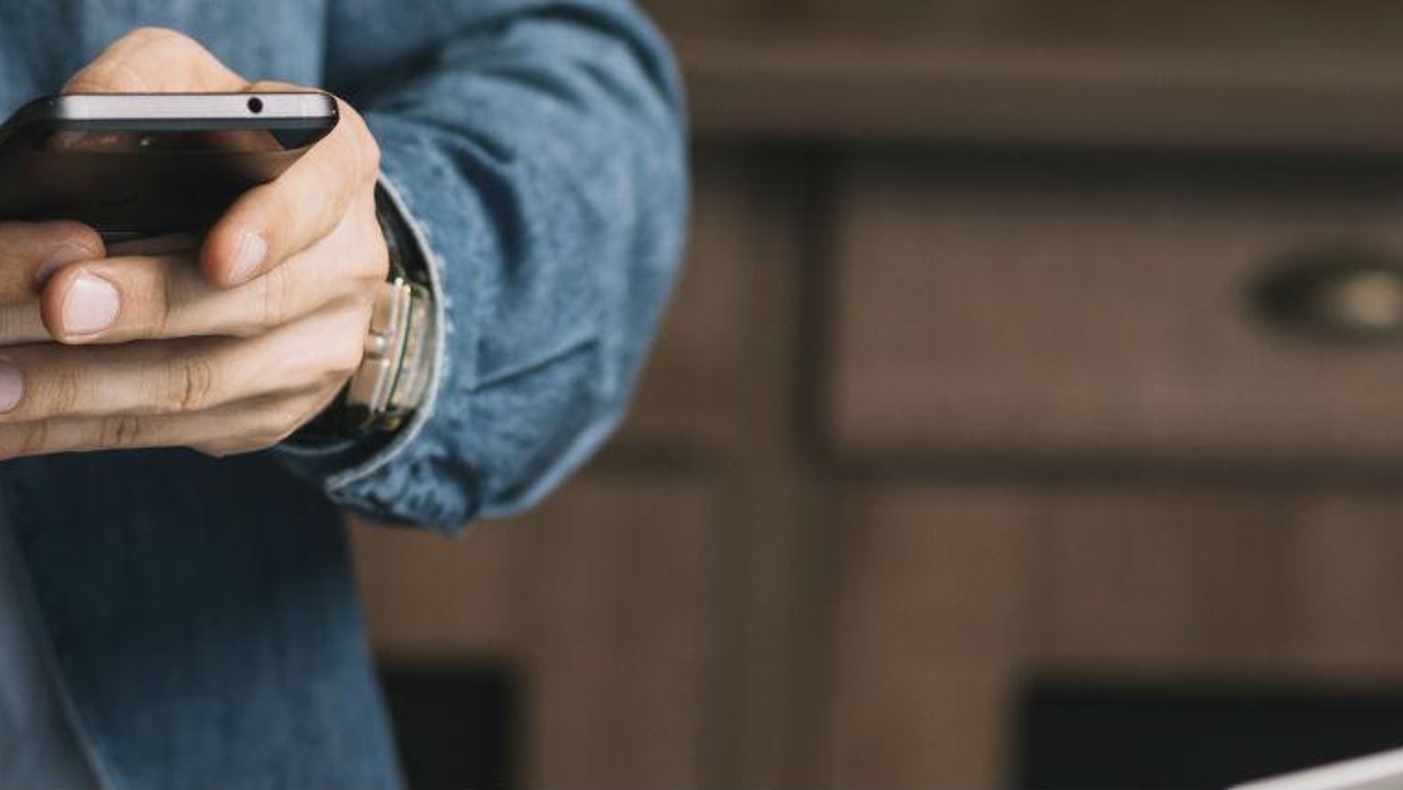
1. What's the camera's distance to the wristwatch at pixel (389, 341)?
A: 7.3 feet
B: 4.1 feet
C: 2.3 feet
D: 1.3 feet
B
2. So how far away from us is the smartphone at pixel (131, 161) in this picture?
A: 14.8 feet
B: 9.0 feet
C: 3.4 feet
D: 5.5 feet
C
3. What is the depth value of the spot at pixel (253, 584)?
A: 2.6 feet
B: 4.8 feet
B
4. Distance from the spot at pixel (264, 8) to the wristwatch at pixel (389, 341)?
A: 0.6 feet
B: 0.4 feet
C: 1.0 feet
A
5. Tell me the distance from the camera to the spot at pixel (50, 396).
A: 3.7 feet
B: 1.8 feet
A
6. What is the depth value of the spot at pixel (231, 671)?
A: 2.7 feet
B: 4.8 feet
B
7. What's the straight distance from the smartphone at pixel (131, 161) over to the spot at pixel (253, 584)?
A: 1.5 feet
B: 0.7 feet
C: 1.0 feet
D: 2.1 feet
A
